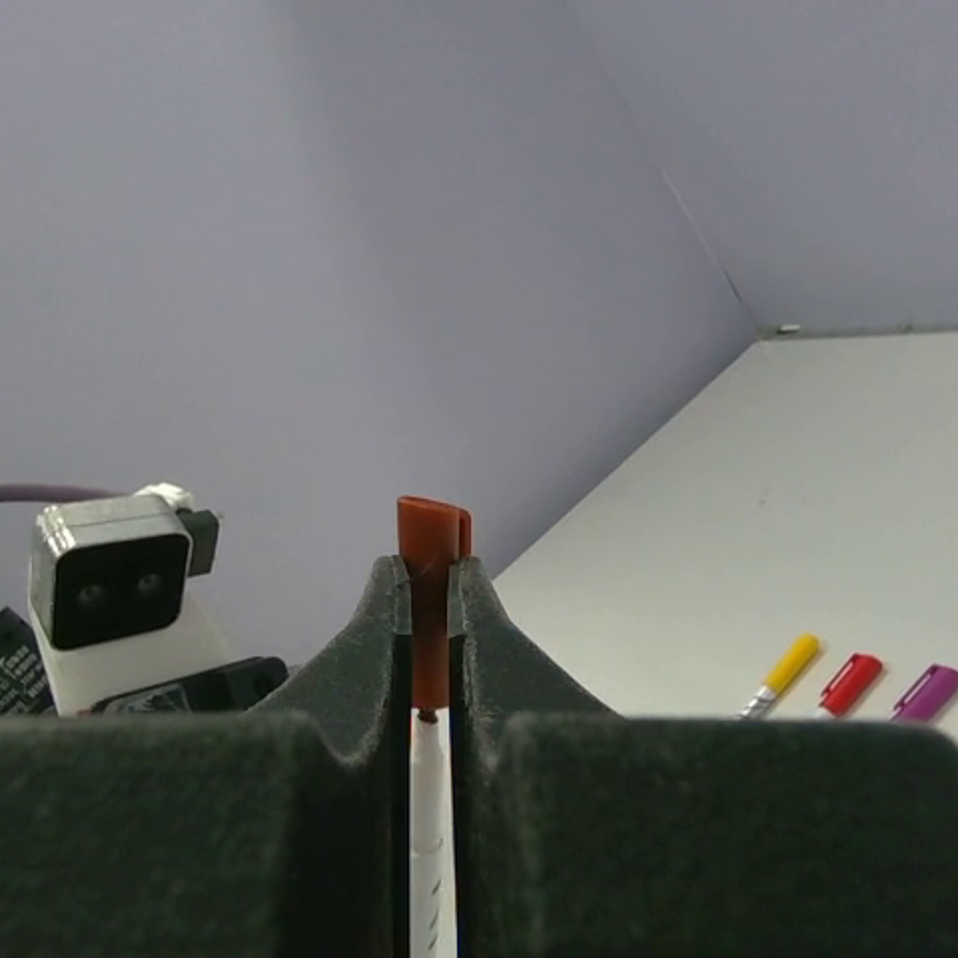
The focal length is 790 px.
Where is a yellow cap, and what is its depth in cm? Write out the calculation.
Pixel: (805, 649)
Opposite edges: (771, 688), (815, 636)
Span in pixels = sqrt((815 - 771)^2 + (688 - 636)^2) = 68 px
True span: about 4.1 cm
Distance = focal length * true span / span in pixels = 790 * 4.1 / 68 = 47.6 cm
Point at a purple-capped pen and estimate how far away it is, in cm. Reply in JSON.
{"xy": [937, 683], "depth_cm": 38.4}
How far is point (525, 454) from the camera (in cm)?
84.0
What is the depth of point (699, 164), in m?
0.790
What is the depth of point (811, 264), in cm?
76.4
